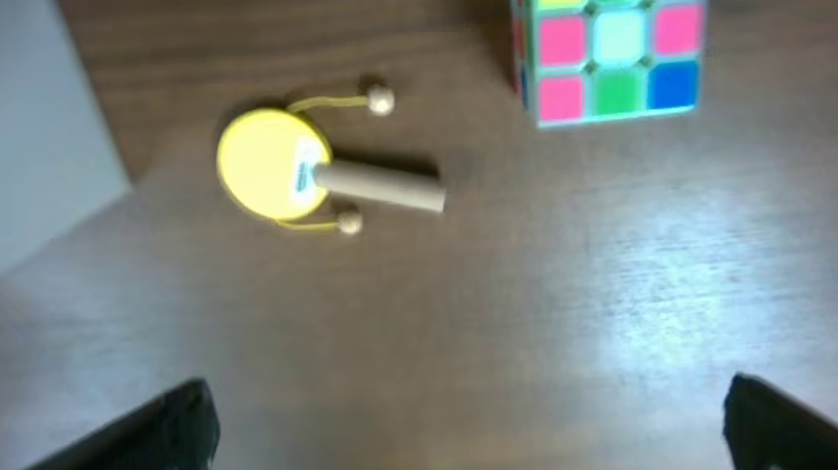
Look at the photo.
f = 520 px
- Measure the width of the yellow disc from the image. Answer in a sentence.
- To fit around the yellow disc, the fingers should spread 1.6 inches.
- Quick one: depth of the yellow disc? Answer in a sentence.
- Relative to the camera, the yellow disc sits at a depth of 9.2 inches.
